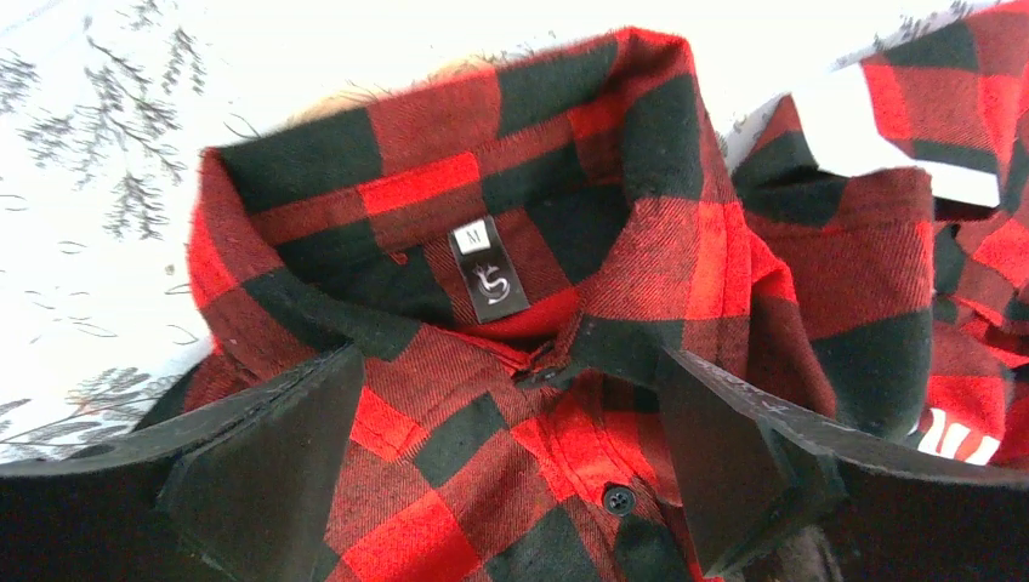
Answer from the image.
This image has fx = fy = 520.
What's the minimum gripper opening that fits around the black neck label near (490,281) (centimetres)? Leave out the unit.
1.6
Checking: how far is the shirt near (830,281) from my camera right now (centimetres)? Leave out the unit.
17.9
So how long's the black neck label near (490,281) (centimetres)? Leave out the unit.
3.4
